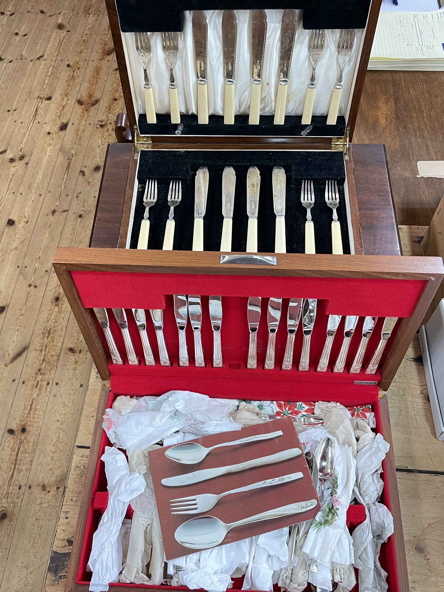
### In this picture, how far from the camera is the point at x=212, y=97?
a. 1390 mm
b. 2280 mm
a. 1390 mm

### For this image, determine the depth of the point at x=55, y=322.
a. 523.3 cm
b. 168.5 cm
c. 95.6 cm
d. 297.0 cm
b. 168.5 cm

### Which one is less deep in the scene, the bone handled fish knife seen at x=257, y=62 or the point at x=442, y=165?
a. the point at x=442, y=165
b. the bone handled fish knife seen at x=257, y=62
b. the bone handled fish knife seen at x=257, y=62

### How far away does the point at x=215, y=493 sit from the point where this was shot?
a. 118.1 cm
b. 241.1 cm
a. 118.1 cm

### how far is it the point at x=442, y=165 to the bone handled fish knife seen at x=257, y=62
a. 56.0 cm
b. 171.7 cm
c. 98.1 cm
a. 56.0 cm

